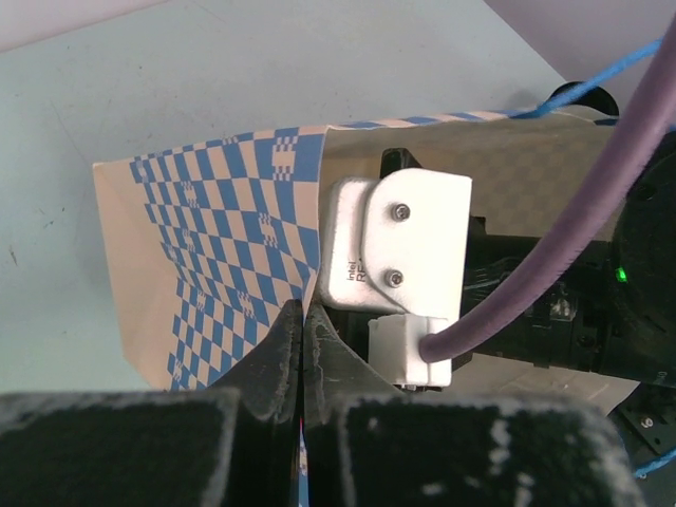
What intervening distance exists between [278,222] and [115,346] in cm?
35.9

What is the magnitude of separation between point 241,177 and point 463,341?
0.090 m

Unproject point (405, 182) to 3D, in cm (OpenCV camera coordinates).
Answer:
(2.0, -2.1, 13.8)

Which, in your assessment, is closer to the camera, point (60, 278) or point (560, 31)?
point (60, 278)

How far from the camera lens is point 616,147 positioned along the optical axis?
0.275 ft

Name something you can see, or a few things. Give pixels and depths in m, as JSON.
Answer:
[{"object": "blue-checkered paper bag", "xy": [218, 232], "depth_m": 0.182}]

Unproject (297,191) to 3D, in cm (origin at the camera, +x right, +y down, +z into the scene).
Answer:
(-1.2, -1.8, 13.4)

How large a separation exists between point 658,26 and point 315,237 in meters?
0.762

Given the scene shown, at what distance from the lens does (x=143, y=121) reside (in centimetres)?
53.6

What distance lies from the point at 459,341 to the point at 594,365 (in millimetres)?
104

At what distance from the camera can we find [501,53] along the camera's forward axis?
722mm

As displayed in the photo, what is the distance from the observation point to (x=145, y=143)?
52.5cm

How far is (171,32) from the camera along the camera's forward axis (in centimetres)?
60.1

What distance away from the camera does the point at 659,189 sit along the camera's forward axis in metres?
0.122

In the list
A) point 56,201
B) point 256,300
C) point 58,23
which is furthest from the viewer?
point 58,23

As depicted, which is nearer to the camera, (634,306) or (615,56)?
(634,306)

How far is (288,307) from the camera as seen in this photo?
13.3cm

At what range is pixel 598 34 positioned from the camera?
72.5 centimetres
